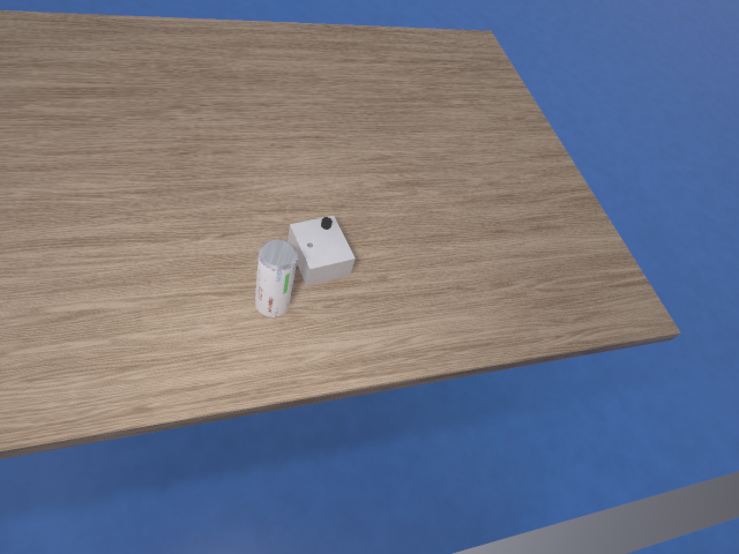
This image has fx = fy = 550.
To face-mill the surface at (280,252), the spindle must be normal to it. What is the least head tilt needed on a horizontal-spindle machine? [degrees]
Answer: 90
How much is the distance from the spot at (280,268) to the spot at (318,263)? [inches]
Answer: 5.0
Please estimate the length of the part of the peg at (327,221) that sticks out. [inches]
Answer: 0.4
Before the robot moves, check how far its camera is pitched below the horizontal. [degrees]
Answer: 53
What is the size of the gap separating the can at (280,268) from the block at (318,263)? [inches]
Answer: 1.5
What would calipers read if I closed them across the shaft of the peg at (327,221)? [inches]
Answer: 0.7
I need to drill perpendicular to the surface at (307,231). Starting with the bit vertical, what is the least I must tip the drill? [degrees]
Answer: 0
